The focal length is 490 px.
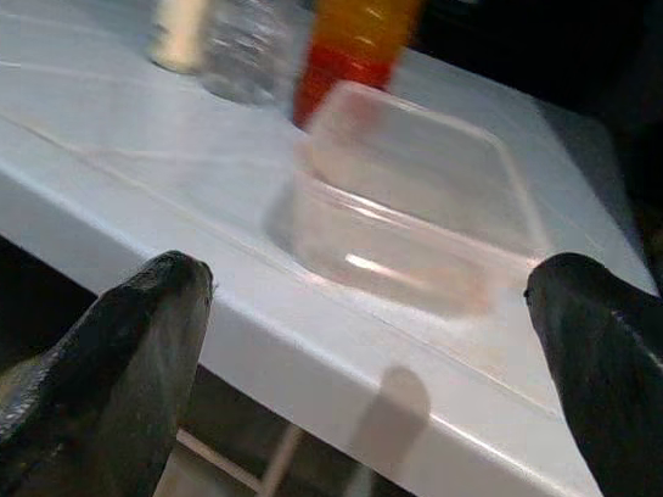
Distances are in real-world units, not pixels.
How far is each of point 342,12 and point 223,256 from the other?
0.625 feet

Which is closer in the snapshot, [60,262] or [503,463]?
[503,463]

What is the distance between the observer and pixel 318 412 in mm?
185

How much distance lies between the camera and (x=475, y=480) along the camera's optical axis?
16.4 cm

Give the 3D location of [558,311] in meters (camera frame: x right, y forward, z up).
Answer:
(0.041, 0.088, -0.011)

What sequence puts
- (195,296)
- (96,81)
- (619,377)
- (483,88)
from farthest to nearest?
(483,88) → (96,81) → (195,296) → (619,377)

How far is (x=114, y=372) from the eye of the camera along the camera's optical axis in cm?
6.2

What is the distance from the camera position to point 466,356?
0.194m

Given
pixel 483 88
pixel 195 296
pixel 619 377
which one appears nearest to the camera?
pixel 619 377

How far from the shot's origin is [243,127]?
316 millimetres

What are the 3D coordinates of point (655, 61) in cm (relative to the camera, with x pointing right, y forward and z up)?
(55.5, 83.9, 32.1)

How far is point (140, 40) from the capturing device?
40.0 cm

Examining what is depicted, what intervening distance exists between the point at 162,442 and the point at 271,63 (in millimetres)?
320

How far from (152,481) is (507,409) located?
13.6 cm

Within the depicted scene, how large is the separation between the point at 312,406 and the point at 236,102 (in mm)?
236

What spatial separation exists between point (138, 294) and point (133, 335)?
0.011 metres

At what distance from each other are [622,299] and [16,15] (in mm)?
450

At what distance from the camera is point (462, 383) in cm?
18.1

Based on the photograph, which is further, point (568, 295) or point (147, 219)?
point (147, 219)

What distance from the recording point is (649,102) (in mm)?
835

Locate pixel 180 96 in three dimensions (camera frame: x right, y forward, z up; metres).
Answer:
(-0.100, 0.327, 0.101)

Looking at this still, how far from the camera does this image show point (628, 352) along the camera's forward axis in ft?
0.222

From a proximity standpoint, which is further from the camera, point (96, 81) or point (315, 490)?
point (315, 490)
